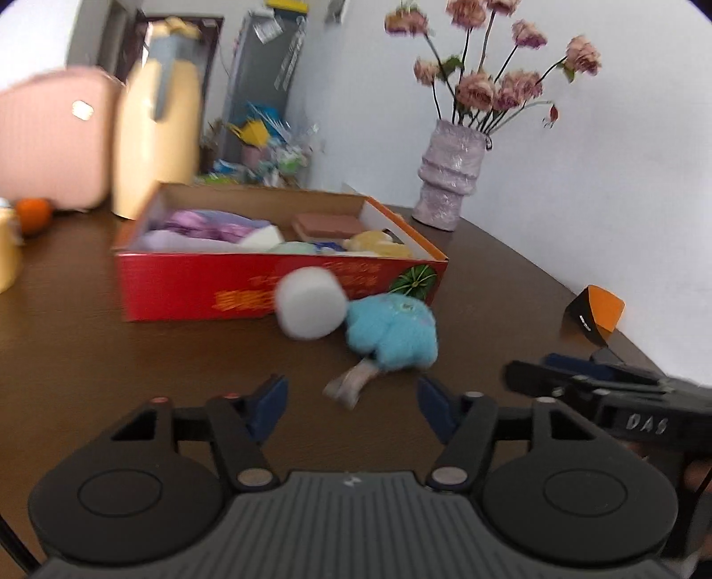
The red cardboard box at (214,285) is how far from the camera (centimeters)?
Its depth is about 26.9 cm.
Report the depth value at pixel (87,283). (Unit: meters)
Its depth is about 0.281 m.
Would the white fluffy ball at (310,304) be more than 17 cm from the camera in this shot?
yes
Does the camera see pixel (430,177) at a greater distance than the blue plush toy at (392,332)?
yes
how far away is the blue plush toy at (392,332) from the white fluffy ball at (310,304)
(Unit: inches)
It comes to 3.0 in.
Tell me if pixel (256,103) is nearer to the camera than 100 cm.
no
